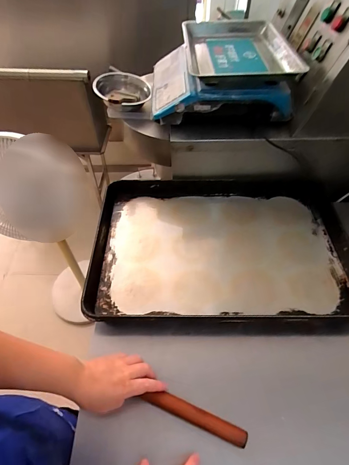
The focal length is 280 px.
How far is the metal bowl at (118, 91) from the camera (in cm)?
82.4
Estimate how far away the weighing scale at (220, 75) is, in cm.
78.9
